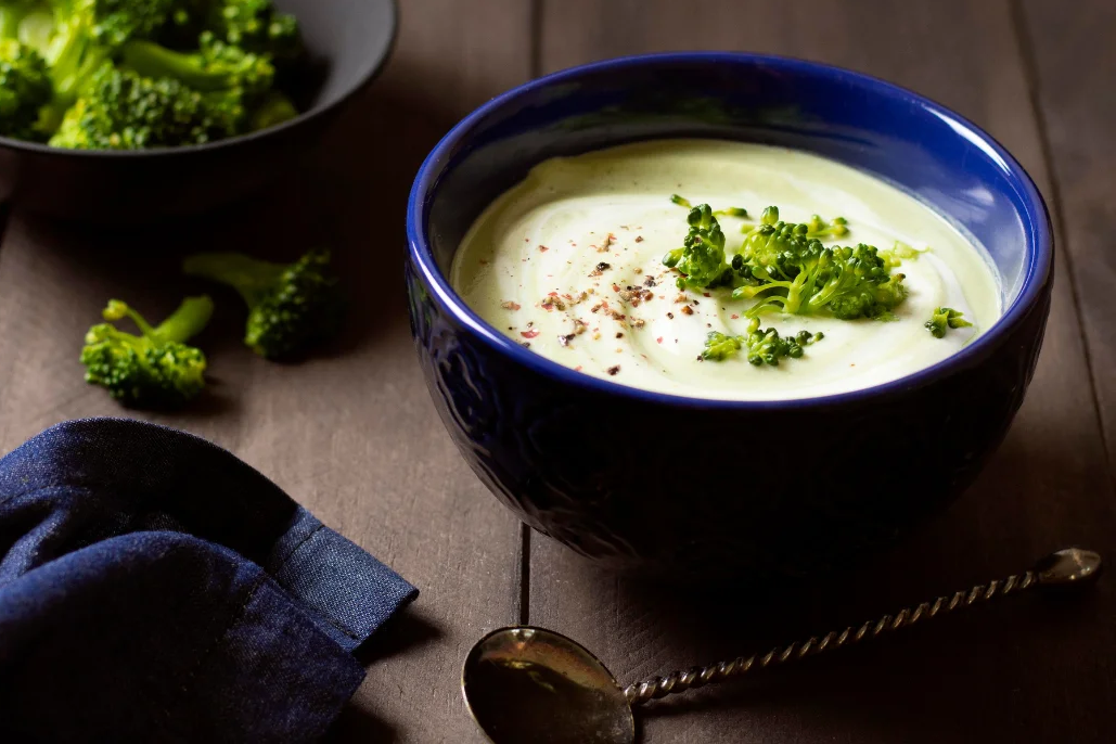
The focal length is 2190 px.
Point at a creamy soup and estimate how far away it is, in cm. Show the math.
Pixel: (654, 326)
Edge pixels: (459, 253), (998, 292)
Apparent size = √((998 − 459)² + (292 − 253)²) = 540 px
Physical size ≈ 12.5 cm
Depth = focal length × physical size ÷ apparent size = 2190 × 12.5 ÷ 540 = 50.7 cm
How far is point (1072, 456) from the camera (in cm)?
54.3
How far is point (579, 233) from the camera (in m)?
0.52
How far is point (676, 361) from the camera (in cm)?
47.6
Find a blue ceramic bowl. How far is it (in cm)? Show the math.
Pixel: (626, 433)
Edge pixels: (418, 334), (1042, 329)
Apparent size = √((1042 − 418)² + (334 − 329)²) = 624 px
Physical size ≈ 13.2 cm
Depth = focal length × physical size ÷ apparent size = 2190 × 13.2 ÷ 624 = 46.3 cm
